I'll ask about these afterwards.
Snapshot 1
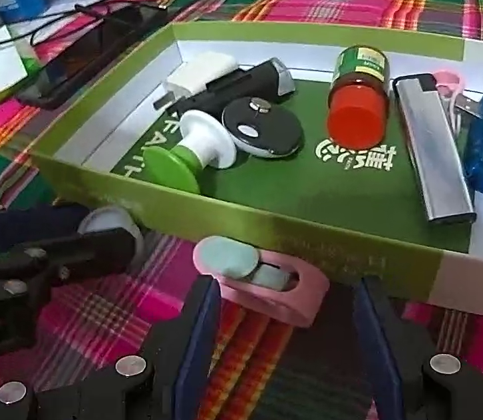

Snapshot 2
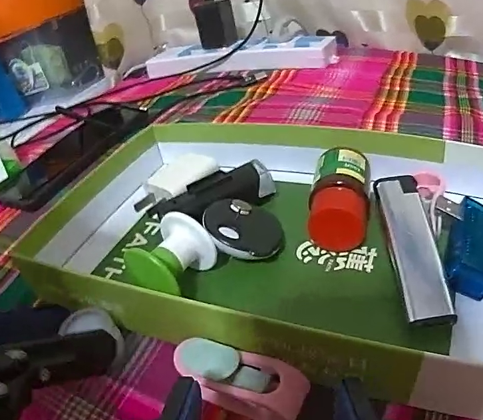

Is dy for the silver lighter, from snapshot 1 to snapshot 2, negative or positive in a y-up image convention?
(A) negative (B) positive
A
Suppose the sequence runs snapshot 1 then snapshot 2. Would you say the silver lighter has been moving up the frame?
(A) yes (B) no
B
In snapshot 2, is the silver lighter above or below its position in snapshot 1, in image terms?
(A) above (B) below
B
